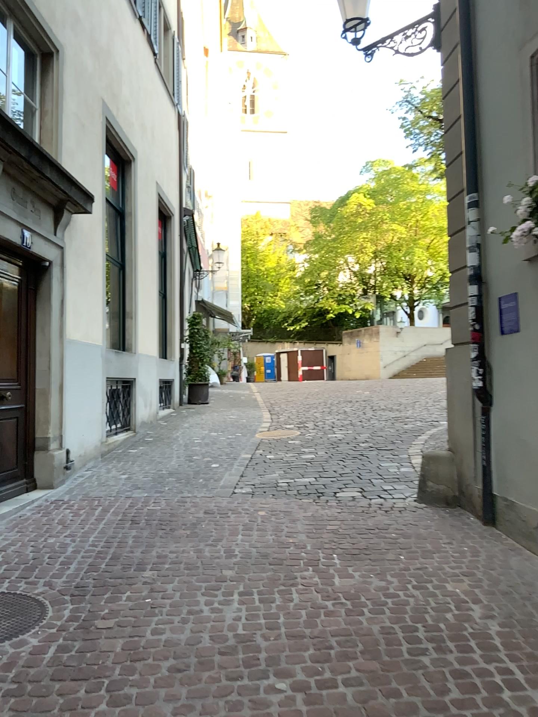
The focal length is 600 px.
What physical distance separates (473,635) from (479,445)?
6.88 feet

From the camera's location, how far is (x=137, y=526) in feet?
15.4

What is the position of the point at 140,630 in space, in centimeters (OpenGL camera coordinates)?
(-65, -142, -303)

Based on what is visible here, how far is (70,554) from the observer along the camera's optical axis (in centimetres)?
411

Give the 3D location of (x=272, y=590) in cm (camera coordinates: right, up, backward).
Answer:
(2, -139, -345)

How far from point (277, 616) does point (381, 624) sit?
54 cm

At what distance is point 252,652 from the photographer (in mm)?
2783

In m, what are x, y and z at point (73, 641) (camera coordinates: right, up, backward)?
(-0.96, -1.43, -2.94)

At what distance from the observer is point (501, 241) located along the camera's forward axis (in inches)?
173

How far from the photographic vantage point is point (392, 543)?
4.21 m

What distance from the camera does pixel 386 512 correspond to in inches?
197

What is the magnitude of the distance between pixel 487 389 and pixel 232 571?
7.91 ft

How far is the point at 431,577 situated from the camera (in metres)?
3.60

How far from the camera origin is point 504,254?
14.3ft

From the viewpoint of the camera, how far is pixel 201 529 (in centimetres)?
461

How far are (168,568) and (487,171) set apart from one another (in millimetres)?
3644
